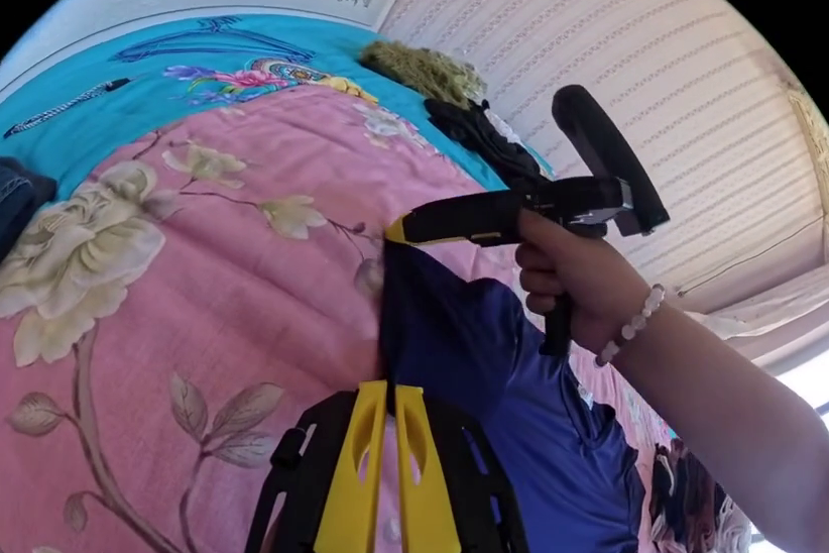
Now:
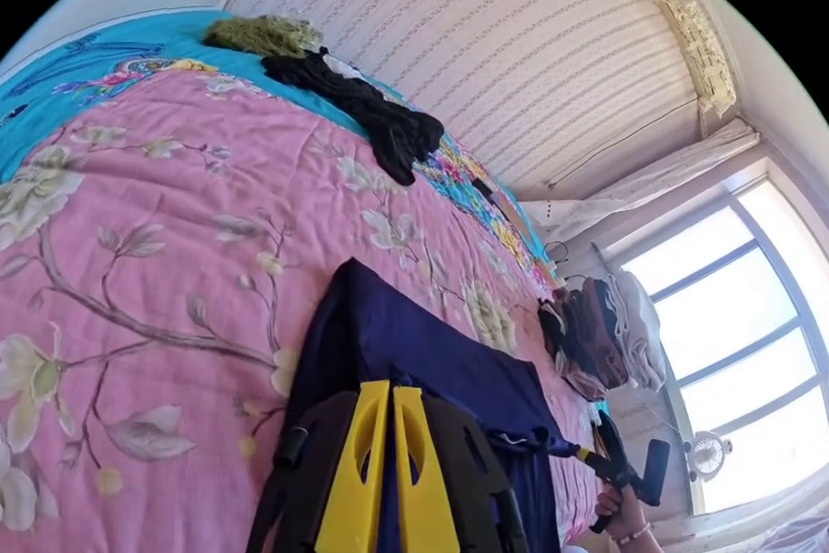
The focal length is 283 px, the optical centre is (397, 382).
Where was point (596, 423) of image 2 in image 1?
out of view
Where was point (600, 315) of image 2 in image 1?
[712, 491]
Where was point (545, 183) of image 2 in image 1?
[675, 289]
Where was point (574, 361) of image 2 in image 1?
[671, 529]
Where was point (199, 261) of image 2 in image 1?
hidden
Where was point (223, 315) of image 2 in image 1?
out of view
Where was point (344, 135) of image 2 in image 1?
hidden
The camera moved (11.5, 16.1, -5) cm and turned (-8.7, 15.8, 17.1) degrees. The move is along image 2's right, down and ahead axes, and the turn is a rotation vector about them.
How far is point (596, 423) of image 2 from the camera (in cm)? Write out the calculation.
In image 1: out of view, so can't triangulate
Depth by eye ≈ 91.8 cm
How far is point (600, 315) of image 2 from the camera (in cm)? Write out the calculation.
In image 1: (712, 491)
Lens distortion: too large to triangulate
Depth by eye ≈ 71.9 cm
